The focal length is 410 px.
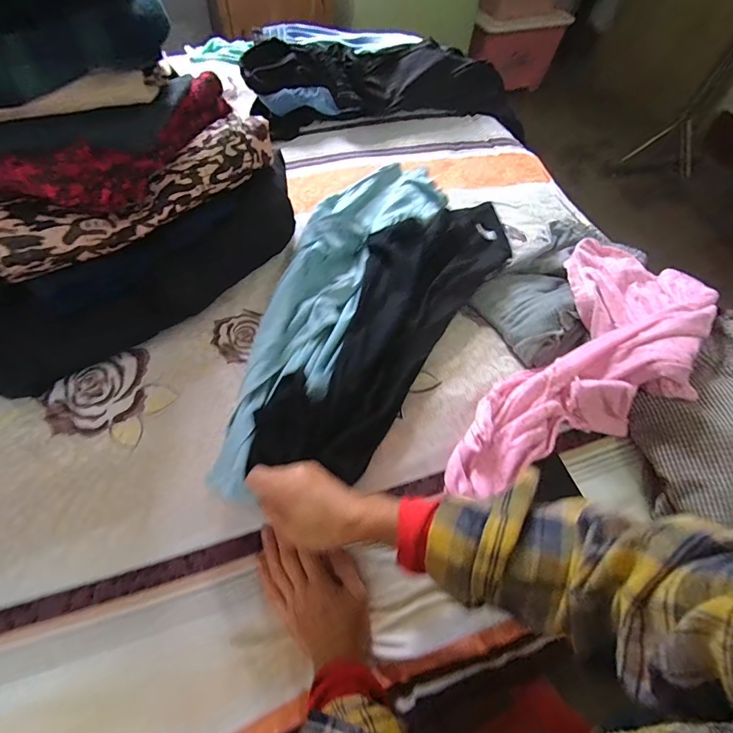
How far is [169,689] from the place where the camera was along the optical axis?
1.312ft

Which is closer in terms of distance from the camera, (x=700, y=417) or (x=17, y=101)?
(x=17, y=101)

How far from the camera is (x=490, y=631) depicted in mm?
441

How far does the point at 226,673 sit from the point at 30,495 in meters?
0.29

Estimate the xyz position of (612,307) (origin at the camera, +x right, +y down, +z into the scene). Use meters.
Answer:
(0.346, -0.083, 0.570)

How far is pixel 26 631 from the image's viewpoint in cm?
39.8

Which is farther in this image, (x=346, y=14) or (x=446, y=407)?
(x=346, y=14)

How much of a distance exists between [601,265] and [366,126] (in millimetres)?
601

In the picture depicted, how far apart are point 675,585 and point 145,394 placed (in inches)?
21.83

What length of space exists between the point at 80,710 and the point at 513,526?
0.44m

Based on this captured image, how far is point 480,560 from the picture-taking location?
32.7cm

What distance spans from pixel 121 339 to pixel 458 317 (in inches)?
18.87

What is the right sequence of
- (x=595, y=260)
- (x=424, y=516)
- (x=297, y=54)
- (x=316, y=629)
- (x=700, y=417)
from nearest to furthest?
(x=424, y=516) → (x=316, y=629) → (x=700, y=417) → (x=595, y=260) → (x=297, y=54)

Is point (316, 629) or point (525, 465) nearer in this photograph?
point (316, 629)

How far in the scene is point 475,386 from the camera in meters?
0.55

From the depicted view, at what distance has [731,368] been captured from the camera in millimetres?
497

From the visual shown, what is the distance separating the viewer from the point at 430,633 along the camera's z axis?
1.440ft

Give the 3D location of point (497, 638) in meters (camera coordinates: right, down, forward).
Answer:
(0.142, 0.295, 0.439)

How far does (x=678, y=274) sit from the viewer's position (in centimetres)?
61.2

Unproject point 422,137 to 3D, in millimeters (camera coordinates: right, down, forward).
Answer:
(125, -508, 900)

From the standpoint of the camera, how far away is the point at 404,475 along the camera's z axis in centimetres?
48.2

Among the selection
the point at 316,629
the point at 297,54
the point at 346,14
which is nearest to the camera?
the point at 316,629

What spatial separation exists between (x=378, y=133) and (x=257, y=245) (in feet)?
1.53
